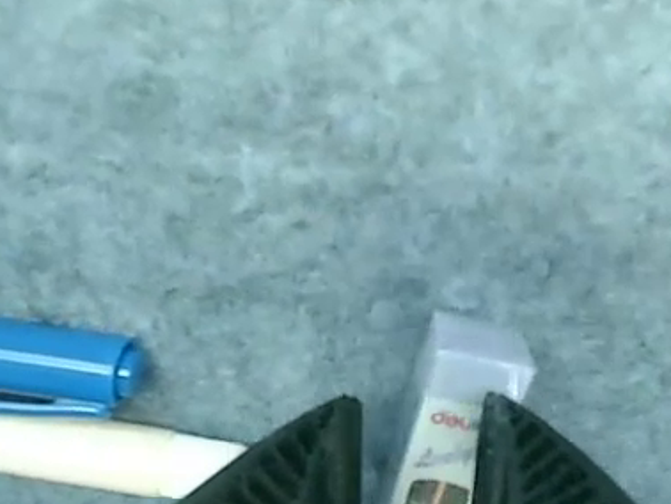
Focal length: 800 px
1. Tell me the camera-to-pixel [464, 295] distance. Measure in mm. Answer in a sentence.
From where the picture was taken, pixel [464, 295] is about 130 mm away.
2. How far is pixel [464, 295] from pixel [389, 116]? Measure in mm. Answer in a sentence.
The 3D distance between pixel [464, 295] and pixel [389, 116] comes to 32 mm.
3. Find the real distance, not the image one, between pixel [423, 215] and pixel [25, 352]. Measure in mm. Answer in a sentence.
The distance of pixel [423, 215] from pixel [25, 352] is about 67 mm.
